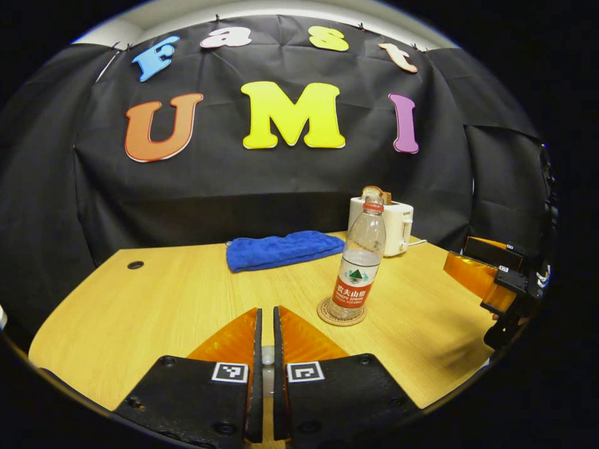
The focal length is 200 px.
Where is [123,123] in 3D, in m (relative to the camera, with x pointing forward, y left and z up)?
(0.416, 0.618, 0.442)

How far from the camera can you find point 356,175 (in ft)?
2.17

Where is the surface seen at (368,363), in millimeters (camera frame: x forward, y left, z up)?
(66, -35, -71)

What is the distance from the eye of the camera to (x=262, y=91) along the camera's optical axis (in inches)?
20.81

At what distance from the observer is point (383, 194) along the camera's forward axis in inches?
22.37

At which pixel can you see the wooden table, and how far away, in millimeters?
(152, 312), 252 millimeters

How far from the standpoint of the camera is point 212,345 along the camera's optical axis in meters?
0.09

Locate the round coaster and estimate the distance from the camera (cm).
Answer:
[341, 313], 28.0 cm

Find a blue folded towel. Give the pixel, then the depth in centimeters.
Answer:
(284, 249), 51.8 centimeters

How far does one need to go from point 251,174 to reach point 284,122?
22.7cm

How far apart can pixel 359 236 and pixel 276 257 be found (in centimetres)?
28.5

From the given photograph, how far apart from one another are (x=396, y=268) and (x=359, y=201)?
255 mm

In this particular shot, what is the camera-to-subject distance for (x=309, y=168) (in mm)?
620

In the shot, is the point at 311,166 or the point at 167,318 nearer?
the point at 167,318

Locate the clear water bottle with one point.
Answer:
(358,268)

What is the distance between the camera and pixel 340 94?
58.5 cm

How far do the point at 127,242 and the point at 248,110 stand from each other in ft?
2.25

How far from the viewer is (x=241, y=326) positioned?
0.371ft

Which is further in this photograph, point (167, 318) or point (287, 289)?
point (287, 289)

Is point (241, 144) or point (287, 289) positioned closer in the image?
point (287, 289)

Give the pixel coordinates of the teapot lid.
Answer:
(264,357)

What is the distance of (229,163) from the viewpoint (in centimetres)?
55.7
